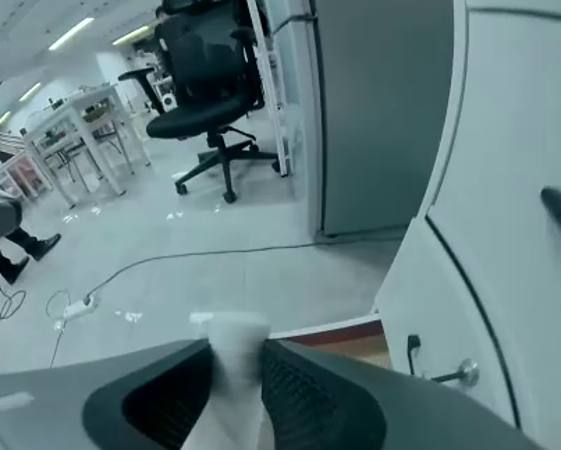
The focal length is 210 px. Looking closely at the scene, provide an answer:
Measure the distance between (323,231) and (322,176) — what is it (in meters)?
0.231

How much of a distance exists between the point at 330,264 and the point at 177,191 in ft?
3.152

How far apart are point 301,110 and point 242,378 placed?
0.541 metres

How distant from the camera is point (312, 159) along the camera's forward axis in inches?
22.32

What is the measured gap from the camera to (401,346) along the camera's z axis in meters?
0.231

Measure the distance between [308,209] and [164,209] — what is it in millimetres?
857

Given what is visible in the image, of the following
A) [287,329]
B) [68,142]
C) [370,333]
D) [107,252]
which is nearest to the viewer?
[370,333]

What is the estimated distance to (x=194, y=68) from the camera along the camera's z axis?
0.993 m

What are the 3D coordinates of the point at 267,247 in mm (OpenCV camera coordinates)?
(-47, 86, 801)

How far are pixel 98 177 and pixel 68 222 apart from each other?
0.836 meters

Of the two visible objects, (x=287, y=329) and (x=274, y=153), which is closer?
(x=287, y=329)

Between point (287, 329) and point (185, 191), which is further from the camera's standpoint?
point (185, 191)

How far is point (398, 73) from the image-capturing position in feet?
1.411

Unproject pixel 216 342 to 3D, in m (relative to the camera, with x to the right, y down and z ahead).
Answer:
(-0.031, 0.059, 0.092)

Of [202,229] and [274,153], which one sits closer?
[202,229]

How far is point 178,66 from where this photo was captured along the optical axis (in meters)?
0.975

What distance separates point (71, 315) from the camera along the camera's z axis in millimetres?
567

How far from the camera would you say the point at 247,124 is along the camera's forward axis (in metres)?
2.051

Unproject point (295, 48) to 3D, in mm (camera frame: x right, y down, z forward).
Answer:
(47, -375, 381)

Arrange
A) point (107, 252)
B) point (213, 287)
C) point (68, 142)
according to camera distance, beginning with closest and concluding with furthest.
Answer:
point (213, 287) → point (107, 252) → point (68, 142)

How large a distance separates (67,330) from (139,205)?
0.864m

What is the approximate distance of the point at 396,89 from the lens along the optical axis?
458mm

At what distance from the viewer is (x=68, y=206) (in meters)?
1.401
